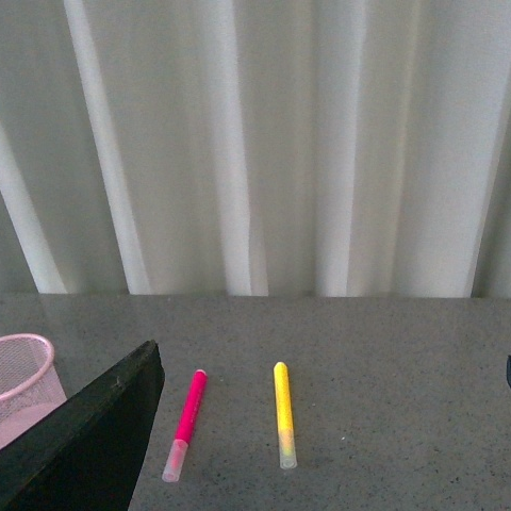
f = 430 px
| the pink pen lateral position vs fingertips | Left by 11.8 cm |
| remaining stroke from the fingertips to the pink pen | 21.0 cm |
